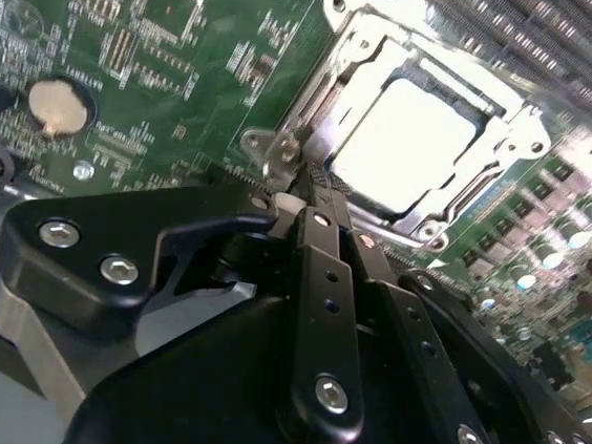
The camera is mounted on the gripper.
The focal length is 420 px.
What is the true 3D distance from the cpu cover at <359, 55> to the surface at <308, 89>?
2.0 centimetres.
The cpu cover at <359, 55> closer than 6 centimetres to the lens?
Nope.
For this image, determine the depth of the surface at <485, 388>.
9.5 centimetres.
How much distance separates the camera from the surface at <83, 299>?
6.4 centimetres.
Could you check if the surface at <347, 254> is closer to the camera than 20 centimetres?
Yep.
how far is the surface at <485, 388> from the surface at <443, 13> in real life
11.1 centimetres.
